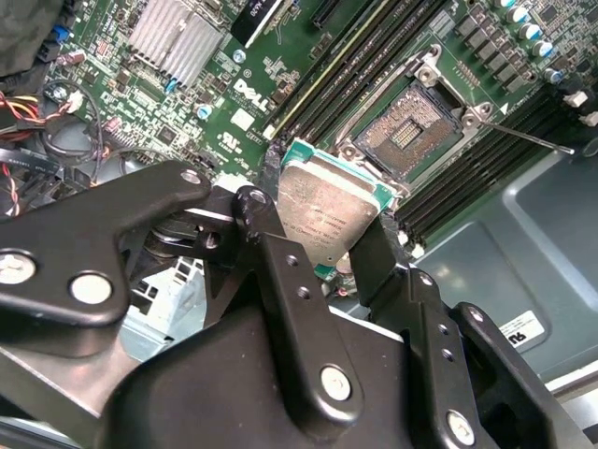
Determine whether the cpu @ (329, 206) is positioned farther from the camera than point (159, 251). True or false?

true

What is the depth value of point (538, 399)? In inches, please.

It's about 3.4 in away.

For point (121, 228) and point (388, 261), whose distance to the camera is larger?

Point (388, 261), I'd say.

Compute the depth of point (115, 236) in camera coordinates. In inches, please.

Depth: 2.9 in.

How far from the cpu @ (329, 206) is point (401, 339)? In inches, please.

approx 2.7 in

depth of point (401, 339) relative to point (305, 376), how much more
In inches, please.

Something like 1.2 in.

